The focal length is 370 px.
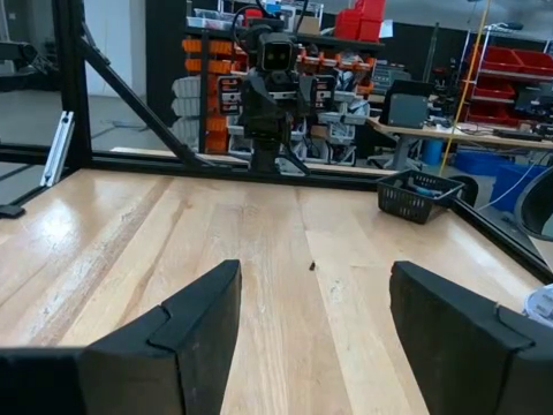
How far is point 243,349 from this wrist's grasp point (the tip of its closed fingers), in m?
0.207

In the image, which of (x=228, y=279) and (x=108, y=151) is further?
(x=108, y=151)

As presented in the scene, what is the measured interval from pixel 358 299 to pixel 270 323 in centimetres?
10.0

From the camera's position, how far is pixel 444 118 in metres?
2.488

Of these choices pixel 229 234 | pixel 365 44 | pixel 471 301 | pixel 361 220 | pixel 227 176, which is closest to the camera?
pixel 471 301

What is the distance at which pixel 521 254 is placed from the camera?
0.490m

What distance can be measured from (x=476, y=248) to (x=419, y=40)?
9.952ft

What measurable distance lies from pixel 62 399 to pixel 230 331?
0.056 metres

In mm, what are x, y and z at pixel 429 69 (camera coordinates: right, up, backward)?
(1262, 1138, -3063)

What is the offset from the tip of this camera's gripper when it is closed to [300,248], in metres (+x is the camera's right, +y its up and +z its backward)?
(0.017, -0.030, -0.333)

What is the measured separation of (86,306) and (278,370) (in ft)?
0.556

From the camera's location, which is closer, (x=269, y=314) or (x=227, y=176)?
(x=269, y=314)

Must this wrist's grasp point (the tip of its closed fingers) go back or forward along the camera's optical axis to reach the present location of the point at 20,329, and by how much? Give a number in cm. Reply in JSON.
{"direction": "forward", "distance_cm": 17.1}

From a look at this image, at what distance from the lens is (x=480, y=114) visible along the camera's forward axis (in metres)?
2.736

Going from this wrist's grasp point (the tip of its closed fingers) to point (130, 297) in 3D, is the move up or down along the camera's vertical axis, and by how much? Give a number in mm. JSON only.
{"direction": "down", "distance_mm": 61}

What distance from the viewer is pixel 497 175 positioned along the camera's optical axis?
9.527 ft

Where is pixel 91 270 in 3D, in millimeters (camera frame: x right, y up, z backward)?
(-177, -60, -354)

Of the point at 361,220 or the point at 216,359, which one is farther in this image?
the point at 361,220

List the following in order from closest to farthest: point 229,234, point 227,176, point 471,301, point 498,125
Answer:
1. point 471,301
2. point 229,234
3. point 227,176
4. point 498,125

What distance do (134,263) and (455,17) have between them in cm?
371.9

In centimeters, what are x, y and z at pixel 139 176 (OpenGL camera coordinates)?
(-21.2, 4.7, -57.7)

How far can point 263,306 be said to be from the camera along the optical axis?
34.1 cm

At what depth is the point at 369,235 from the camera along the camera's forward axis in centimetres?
49.6

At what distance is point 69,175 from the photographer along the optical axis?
1.801 ft

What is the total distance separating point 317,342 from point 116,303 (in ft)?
0.571

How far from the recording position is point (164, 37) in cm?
295.4

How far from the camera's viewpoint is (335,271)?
1.338ft
